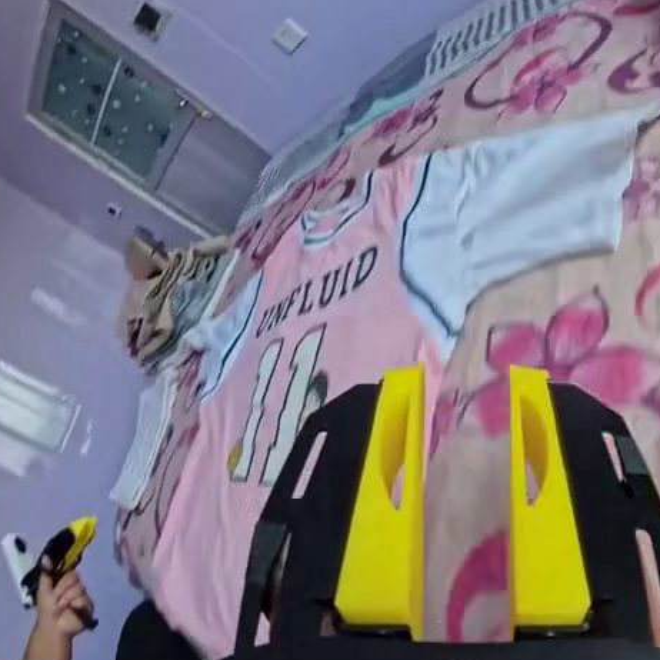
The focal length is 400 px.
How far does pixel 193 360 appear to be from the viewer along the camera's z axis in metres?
1.14

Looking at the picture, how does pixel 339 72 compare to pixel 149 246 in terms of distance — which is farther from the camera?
pixel 149 246

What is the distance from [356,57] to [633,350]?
1.64 metres

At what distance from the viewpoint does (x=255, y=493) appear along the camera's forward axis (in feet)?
1.66

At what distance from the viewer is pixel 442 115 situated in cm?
67.0

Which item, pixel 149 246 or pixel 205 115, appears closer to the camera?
pixel 205 115

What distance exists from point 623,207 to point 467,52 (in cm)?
81.8

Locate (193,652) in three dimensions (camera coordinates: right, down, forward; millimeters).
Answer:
(-294, 549, 584)

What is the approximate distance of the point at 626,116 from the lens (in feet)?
1.00

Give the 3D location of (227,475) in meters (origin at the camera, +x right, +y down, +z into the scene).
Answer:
(-0.166, 0.213, 0.601)

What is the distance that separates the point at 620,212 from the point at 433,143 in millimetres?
405

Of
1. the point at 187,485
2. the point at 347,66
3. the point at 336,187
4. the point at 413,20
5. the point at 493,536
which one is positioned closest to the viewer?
the point at 493,536

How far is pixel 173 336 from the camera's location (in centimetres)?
118.6

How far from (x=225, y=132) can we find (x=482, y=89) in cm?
168.8

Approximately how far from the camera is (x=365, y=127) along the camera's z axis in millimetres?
990

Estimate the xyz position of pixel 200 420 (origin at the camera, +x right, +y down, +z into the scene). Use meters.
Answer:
(-0.271, 0.175, 0.816)

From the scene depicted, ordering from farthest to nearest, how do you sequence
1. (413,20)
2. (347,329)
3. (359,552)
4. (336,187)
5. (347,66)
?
(347,66) → (413,20) → (336,187) → (347,329) → (359,552)

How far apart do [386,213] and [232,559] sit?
0.52 meters

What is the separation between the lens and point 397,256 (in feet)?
1.58

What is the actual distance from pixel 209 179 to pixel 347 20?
125.8 centimetres

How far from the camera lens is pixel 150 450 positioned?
3.363 ft

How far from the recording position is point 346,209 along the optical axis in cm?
72.7
